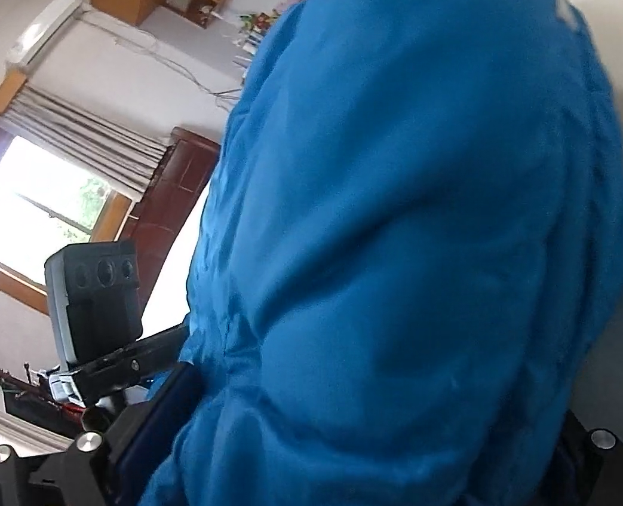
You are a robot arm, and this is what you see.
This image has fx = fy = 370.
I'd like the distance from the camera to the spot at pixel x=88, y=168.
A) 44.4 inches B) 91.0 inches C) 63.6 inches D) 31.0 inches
B

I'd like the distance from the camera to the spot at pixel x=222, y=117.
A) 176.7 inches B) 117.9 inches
B

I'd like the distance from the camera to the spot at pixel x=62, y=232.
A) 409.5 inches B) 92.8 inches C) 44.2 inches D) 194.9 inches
B

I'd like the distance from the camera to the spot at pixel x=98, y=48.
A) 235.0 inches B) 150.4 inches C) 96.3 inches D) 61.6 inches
C

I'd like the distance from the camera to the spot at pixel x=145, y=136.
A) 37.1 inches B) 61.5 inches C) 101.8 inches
C

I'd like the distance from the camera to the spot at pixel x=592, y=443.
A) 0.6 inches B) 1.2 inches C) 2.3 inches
C

